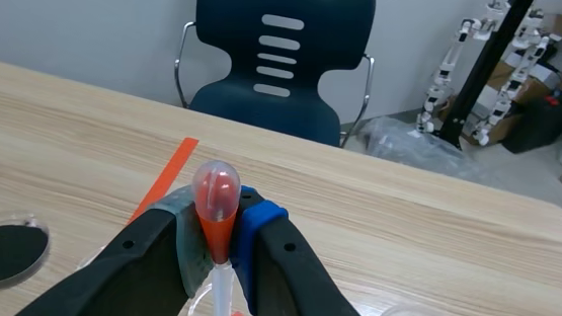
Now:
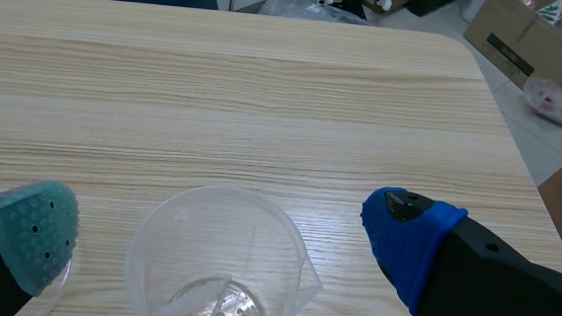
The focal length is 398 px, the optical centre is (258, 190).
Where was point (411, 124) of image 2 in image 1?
[527, 275]
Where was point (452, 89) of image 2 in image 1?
out of view
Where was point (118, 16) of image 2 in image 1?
[304, 151]
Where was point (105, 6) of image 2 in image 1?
[295, 142]
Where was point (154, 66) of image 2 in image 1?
[331, 194]
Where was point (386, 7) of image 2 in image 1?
[482, 142]
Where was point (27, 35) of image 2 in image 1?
[244, 156]
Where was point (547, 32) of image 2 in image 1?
out of view
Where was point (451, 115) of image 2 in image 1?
[561, 275]
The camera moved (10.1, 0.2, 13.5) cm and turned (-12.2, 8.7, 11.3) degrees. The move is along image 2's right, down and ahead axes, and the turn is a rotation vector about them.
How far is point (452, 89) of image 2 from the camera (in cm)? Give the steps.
In image 1: out of view, so can't triangulate
Estimated depth ≈ 39.3 cm
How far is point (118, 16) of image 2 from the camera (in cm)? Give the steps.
In image 1: (304, 151)
Lens distortion: small
Corrected for the turn = (304, 151) rotated by (12.2, -8.7, -11.3) degrees = (227, 60)
Parallax in x = 227 - 118 = 109 px
Pixels from centre = 227 - 258 = -31 px
Depth = (focal length · move right - pixels from centre · move ahead) / parallax = (398 · 10.1 - (-31) · 13.5) / 109 = (4019.8 - (-418.5)) / 109 = 4438.3 / 109 = 40.7 cm
